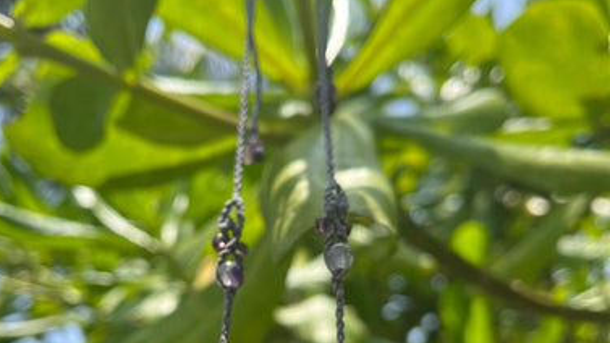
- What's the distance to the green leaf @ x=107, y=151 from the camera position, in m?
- Maybe 0.485 m.
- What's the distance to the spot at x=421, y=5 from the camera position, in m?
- Maybe 0.430 m.
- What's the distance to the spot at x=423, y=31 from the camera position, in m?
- Maybe 0.437 m.
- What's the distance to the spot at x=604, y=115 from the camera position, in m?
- Maybe 0.538 m.
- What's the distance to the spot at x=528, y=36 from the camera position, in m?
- Maybe 0.502 m.
